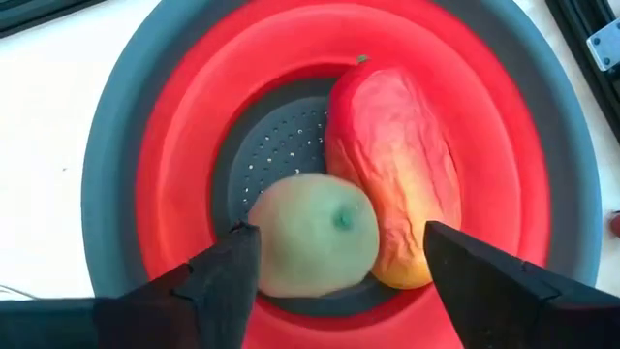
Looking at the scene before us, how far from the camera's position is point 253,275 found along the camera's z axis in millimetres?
95

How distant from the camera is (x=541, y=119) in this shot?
14.8 cm

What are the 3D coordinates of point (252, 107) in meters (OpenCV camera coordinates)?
(-0.030, -0.035, 0.158)

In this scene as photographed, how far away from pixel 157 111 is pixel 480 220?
0.540 ft

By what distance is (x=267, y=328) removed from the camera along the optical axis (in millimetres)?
143

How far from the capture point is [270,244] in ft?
0.404

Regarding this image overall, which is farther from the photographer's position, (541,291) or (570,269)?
(570,269)

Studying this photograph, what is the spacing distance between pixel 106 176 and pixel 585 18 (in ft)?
1.934

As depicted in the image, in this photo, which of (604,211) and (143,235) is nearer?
(143,235)

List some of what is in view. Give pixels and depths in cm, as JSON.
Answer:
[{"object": "red-orange long fruit", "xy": [397, 166], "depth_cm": 13.9}, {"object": "pale green fruit", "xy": [315, 233], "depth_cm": 12.1}]

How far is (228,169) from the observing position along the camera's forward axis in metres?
0.162

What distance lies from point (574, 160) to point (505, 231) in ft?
0.148

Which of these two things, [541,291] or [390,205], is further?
[390,205]

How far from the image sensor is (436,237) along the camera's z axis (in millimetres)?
97

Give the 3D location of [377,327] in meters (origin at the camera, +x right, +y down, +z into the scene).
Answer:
(0.034, 0.077, 0.161)

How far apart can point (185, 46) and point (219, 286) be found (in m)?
0.083

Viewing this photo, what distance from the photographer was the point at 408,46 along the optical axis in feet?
0.509

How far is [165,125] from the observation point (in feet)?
0.375
